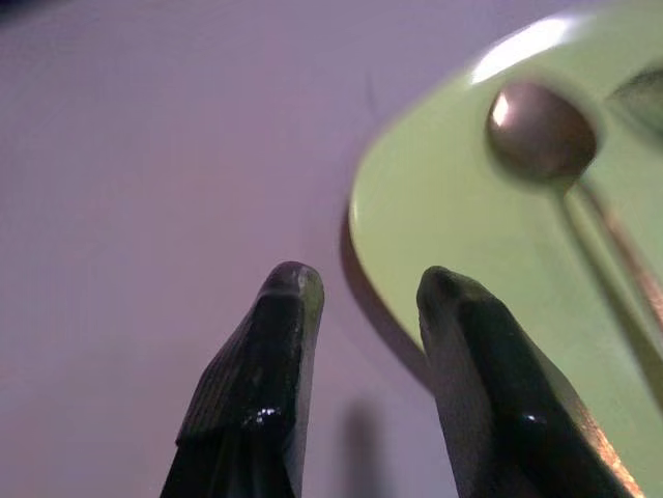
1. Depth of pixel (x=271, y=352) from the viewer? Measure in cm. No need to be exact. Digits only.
7
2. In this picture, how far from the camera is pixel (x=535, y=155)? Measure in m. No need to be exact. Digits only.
0.19
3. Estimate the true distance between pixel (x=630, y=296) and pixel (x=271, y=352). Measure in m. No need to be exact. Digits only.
0.15
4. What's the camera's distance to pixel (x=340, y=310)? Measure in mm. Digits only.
184
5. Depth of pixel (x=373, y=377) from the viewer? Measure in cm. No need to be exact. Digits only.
17
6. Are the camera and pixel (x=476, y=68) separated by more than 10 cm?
yep
